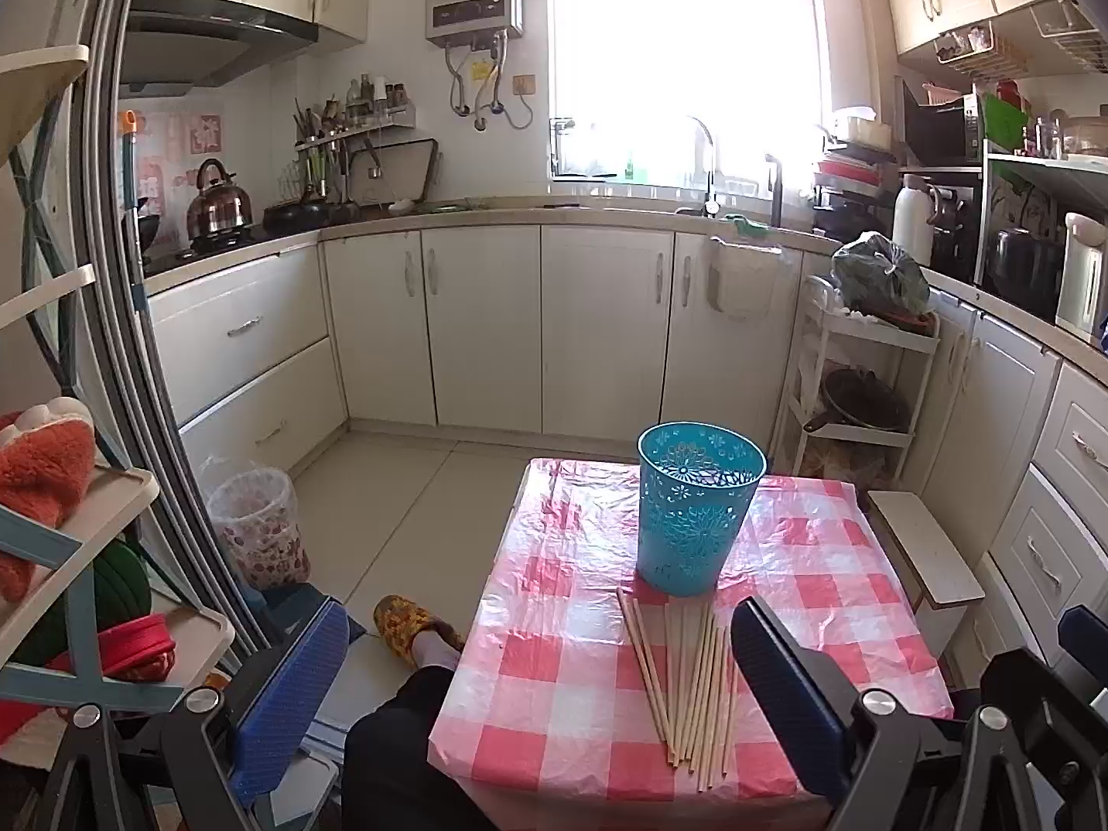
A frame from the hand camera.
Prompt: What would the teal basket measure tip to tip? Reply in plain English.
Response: Looks like 19 cm.

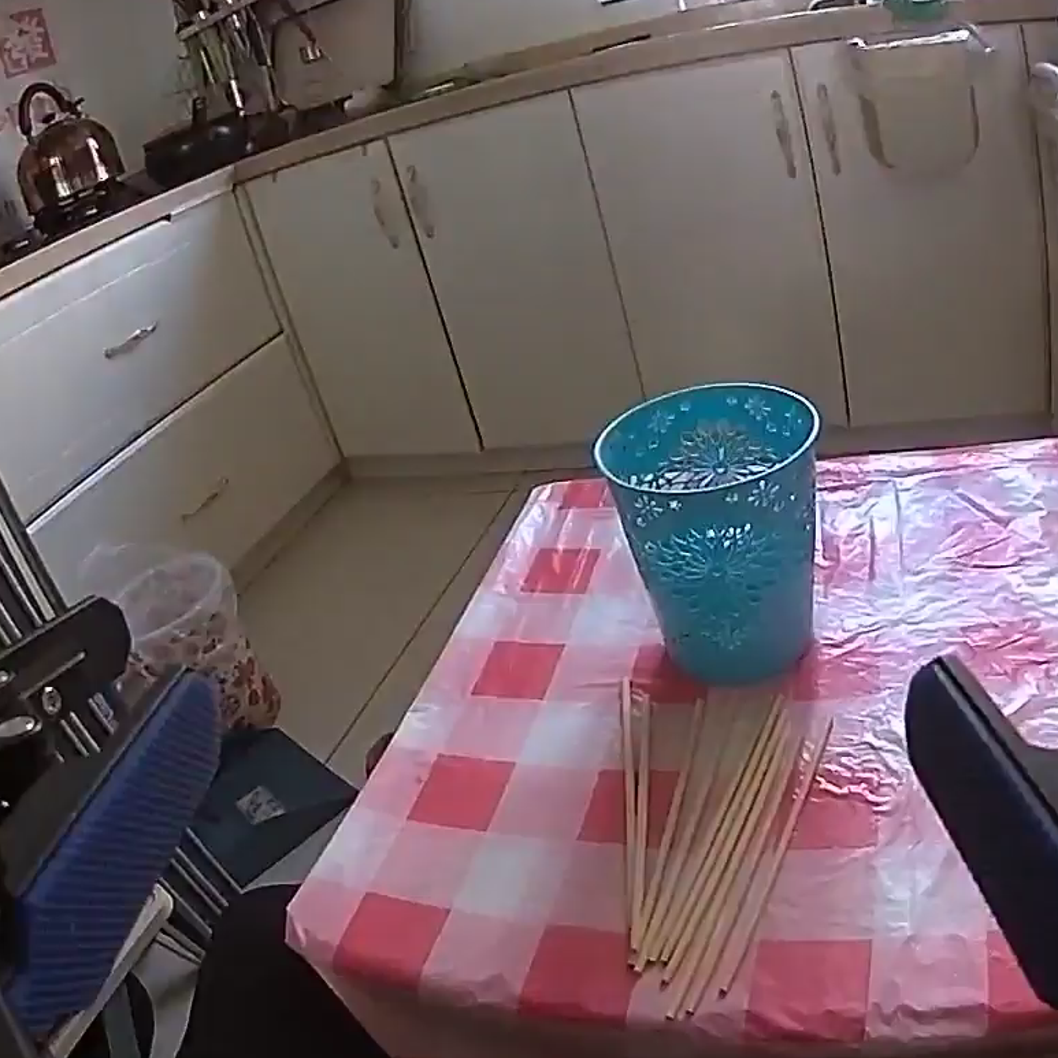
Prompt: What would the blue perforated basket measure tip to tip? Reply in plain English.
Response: Looks like 19 cm.

